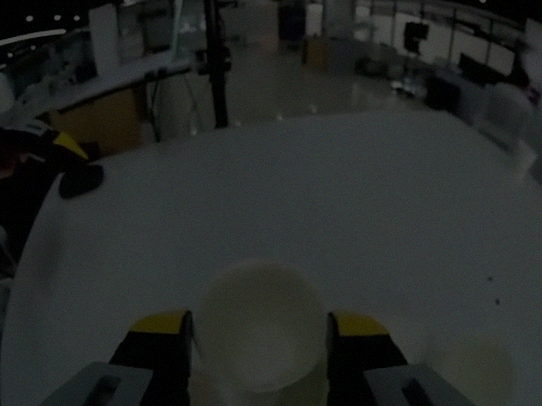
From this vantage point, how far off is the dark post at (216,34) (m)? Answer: Roughly 0.46 metres.
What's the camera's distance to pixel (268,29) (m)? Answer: Roughly 4.30 metres.
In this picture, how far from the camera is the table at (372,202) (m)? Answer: Roughly 0.31 metres.
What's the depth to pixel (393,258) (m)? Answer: Roughly 0.24 metres.
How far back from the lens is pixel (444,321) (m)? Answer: Roughly 0.18 metres.
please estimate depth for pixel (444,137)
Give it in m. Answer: Roughly 0.52 metres.
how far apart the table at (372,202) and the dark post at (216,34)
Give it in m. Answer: Roughly 0.49 metres.
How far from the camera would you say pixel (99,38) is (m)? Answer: Roughly 3.40 metres.
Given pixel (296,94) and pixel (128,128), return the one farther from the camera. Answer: Pixel (296,94).
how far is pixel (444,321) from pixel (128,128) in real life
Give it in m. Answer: Roughly 1.94 metres.
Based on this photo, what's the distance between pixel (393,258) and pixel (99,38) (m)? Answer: Roughly 6.17 metres.
